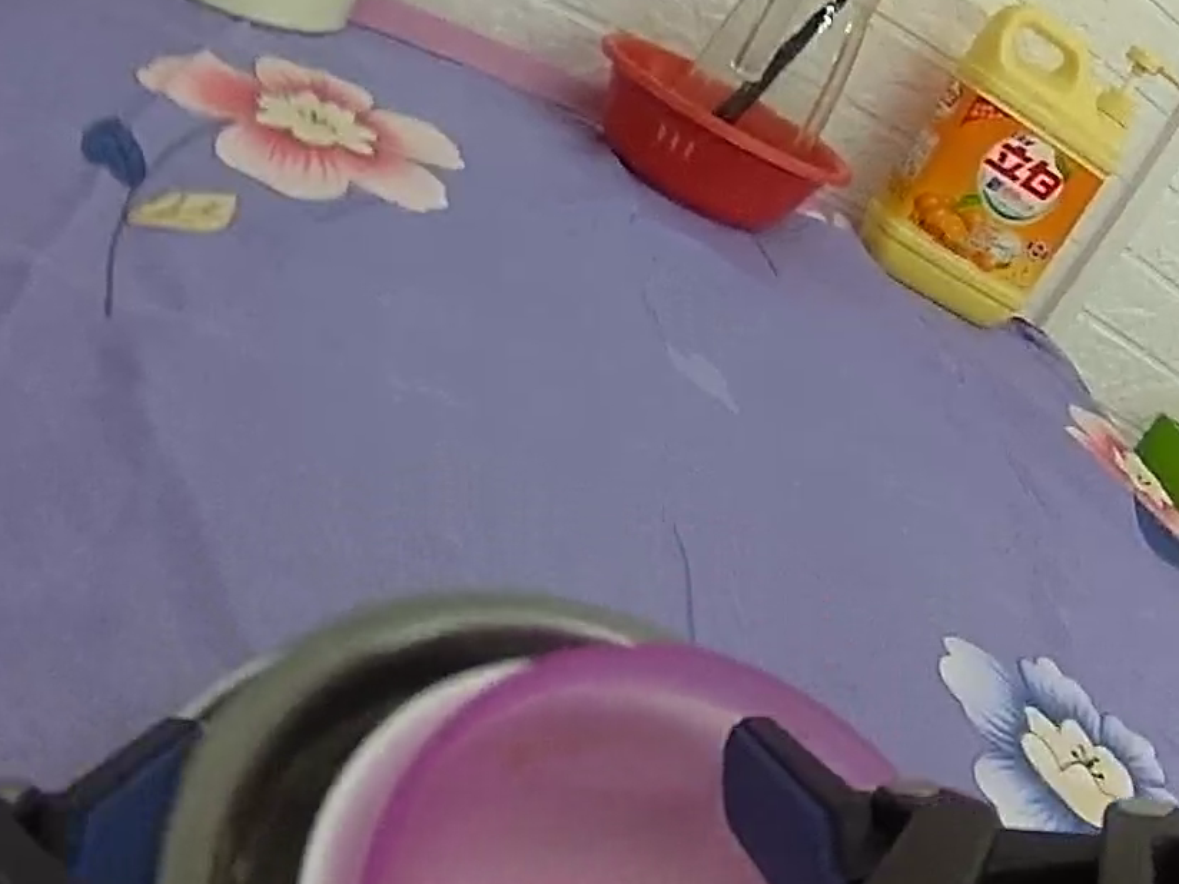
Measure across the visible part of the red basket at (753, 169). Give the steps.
True span: about 13.9 cm
Edge pixels: (610, 86), (801, 201)
Span in the image = sqrt((801 - 610)^2 + (201 - 86)^2) = 223 px
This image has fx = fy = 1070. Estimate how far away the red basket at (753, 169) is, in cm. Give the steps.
Distance from the camera = focal length * true span / span in the image = 1070 * 13.9 / 223 = 66.7 cm
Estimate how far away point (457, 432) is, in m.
0.335
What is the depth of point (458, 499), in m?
0.309
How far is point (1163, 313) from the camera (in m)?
0.912
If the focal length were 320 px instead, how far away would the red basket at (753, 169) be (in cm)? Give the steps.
Distance from the camera = focal length * true span / span in the image = 320 * 13.9 / 223 = 19.9 cm
